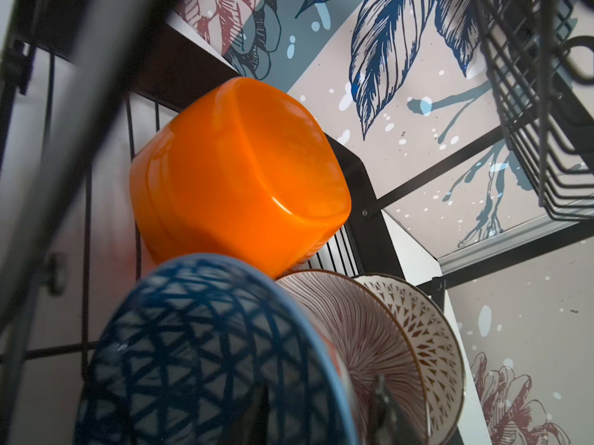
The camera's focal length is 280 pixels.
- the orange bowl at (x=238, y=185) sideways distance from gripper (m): 0.04 left
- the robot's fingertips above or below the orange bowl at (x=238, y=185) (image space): below
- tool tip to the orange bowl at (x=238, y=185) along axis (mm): 62
